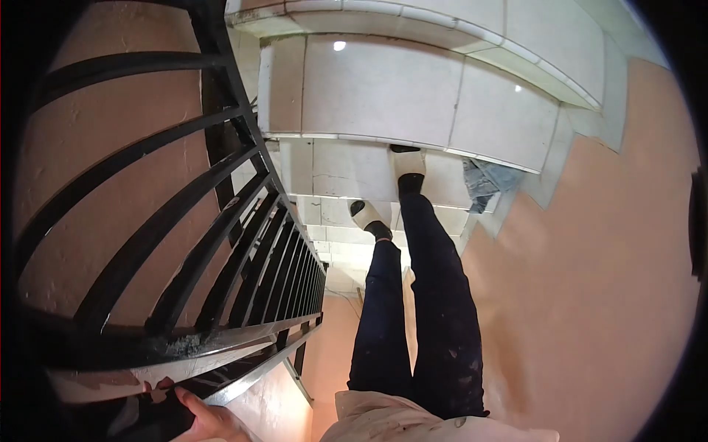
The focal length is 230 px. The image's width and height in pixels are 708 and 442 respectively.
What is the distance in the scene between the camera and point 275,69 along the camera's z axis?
44.5 cm

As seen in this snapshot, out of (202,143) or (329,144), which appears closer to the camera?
(202,143)

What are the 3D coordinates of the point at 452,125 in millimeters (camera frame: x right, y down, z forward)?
(248, -265, 533)

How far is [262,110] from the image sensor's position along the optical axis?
51.0 cm

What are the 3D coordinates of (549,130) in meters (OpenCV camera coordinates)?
(0.611, -0.304, 0.489)

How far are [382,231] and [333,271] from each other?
1.728 m

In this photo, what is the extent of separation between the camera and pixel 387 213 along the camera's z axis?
1.136m

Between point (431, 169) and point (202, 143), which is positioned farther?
point (431, 169)

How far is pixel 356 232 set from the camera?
141.4cm

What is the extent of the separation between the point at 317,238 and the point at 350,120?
1044 mm

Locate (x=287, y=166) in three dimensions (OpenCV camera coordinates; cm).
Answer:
(-27.0, -21.7, 79.7)

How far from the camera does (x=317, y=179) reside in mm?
837

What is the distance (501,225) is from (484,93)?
0.576 metres

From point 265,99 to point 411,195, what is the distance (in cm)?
50.4

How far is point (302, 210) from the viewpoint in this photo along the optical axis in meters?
1.121

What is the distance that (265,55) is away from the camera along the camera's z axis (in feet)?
1.379

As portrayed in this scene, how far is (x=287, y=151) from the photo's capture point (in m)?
0.763

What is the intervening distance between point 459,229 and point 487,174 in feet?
1.664

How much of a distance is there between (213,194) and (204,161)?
73 millimetres

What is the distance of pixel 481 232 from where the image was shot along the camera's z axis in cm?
99.1
